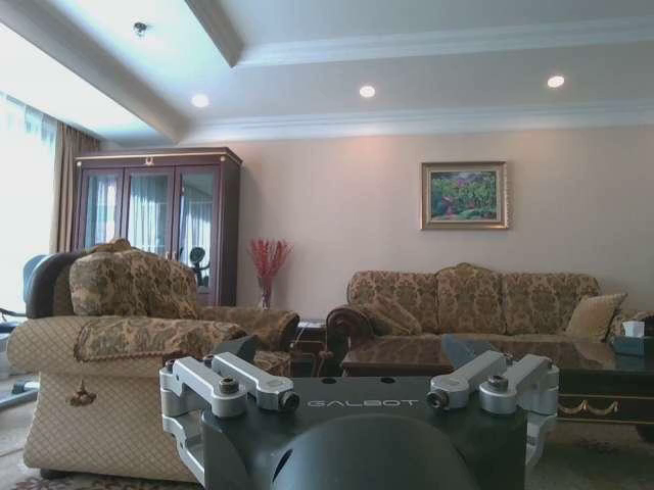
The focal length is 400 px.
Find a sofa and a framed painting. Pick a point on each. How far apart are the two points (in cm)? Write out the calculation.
Sofa: at (470, 301), depth ≈ 331.1 cm
Framed painting: at (464, 195), depth ≈ 369.6 cm
Gap across the image ≈ 93.3 cm
Depth gap = 369.6 − 331.1 = 38.5 cm
Distance = √(gap across the image² + depth gap²) = √(93.3² + 38.5²) = 100.9 cm
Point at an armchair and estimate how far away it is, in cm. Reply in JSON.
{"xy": [123, 347], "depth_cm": 146.6}
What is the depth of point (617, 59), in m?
2.95
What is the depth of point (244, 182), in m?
4.00
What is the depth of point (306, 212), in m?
3.89
